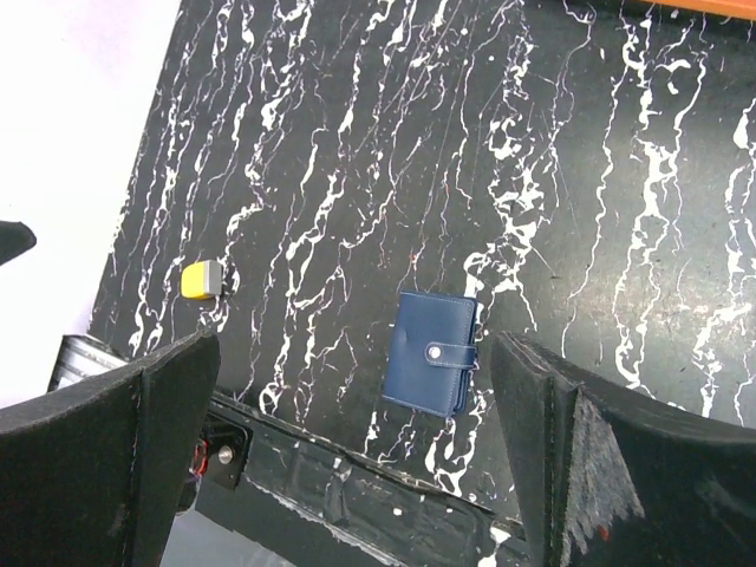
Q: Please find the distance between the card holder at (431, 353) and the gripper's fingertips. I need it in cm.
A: Close to 27.3 centimeters.
